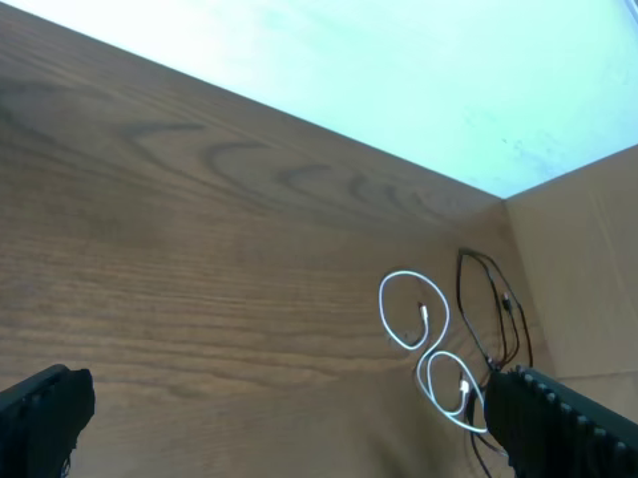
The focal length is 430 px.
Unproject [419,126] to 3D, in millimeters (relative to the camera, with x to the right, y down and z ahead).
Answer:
(156, -176, 687)

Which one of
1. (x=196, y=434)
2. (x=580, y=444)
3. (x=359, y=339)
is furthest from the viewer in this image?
(x=359, y=339)

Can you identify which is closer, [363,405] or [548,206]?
[363,405]

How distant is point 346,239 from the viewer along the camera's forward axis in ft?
1.934

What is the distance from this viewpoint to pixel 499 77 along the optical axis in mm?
604

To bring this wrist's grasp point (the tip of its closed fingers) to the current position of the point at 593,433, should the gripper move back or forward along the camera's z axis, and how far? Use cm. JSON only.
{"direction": "back", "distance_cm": 2.4}

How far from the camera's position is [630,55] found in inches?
23.87

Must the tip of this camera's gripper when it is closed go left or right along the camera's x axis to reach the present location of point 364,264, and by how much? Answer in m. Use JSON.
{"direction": "right", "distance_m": 0.069}

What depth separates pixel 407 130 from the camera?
2.276 feet

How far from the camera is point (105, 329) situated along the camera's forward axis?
0.337 metres

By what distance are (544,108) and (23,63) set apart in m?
0.699

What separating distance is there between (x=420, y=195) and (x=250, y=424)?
0.512m

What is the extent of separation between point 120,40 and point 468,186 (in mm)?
735

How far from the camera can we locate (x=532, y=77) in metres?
0.614

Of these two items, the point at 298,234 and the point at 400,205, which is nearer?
the point at 298,234

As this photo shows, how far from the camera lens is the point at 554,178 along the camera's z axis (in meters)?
0.972

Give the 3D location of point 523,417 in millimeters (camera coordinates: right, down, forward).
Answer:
(42, 37, 90)

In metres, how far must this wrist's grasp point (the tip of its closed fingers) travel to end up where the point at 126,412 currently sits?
0.292

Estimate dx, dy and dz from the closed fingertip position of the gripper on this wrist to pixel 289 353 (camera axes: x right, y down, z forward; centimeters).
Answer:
(-2.5, 8.8, 36.3)

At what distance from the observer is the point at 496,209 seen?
3.287 feet

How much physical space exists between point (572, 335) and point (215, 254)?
2.651 feet

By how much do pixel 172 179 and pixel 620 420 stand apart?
41.6cm

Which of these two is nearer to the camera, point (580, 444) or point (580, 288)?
point (580, 444)

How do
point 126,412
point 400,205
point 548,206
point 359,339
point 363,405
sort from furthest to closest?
point 548,206
point 400,205
point 359,339
point 363,405
point 126,412

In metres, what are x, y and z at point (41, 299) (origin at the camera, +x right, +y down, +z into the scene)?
(-0.210, 0.046, 0.311)

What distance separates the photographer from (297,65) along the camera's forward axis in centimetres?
50.9

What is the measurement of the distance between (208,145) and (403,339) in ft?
1.197
